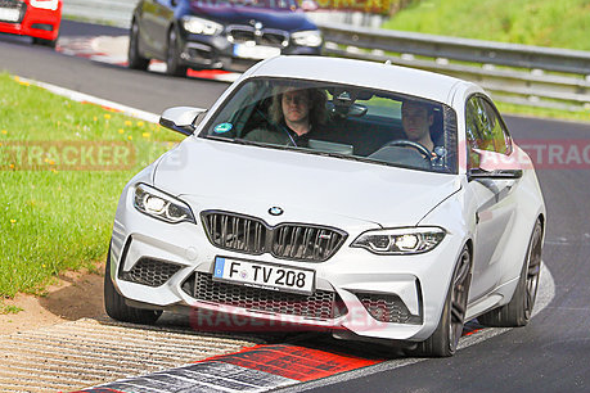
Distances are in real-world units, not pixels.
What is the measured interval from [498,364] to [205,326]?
5.50ft

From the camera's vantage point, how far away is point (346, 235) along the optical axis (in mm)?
15929

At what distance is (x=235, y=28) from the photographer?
4622 cm

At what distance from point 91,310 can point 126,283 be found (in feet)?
7.51

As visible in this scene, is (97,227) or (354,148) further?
(97,227)

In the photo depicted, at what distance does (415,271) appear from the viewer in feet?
52.5

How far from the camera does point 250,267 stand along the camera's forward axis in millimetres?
15886

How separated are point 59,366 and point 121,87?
28.8 metres

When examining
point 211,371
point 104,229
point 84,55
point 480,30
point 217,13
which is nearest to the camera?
point 211,371

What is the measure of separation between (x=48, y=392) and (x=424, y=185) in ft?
11.8

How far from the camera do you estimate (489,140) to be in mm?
19678

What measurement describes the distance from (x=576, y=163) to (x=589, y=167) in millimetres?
546

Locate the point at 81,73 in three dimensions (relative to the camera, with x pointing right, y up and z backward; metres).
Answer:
(-3.21, 1.85, -46.64)

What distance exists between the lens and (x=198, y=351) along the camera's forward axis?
1623 centimetres

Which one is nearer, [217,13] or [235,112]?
[235,112]

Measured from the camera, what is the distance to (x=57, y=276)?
20060 millimetres

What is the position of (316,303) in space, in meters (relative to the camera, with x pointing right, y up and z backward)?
(0.11, -0.55, -15.94)

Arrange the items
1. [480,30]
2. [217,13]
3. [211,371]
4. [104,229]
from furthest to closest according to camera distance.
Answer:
[480,30], [217,13], [104,229], [211,371]

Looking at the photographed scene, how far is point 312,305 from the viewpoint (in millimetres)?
15939

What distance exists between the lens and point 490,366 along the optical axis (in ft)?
54.8

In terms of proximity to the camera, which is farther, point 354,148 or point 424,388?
point 354,148

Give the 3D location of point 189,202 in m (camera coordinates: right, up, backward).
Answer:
(-0.56, -0.03, -16.30)

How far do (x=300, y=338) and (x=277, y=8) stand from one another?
30967 mm
